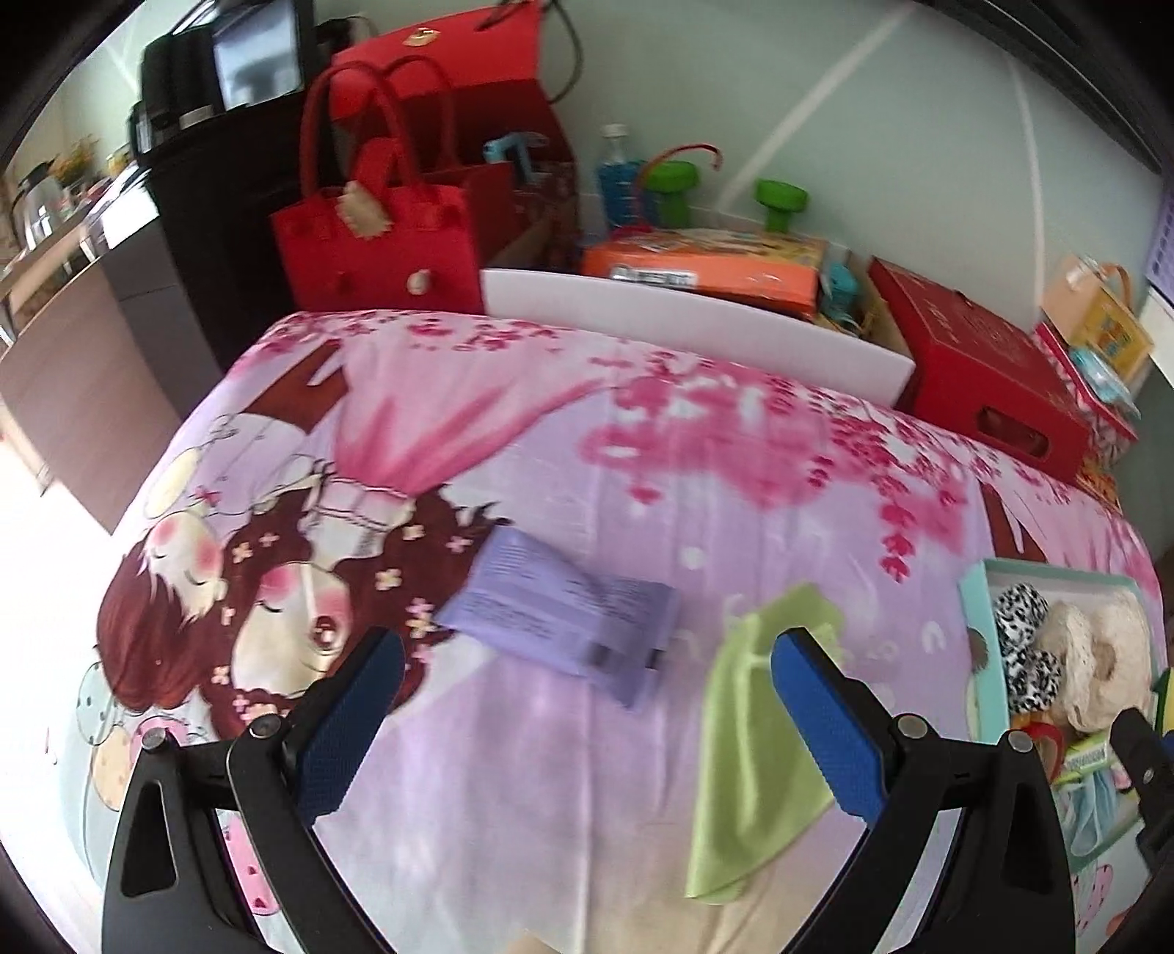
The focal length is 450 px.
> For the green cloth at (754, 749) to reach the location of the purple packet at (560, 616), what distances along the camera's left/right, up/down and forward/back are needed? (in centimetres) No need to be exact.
Left 8 cm; up 6 cm; forward 3 cm.
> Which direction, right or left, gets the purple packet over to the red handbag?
Left.
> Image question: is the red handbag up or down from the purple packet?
Up.
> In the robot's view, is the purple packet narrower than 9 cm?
Yes.
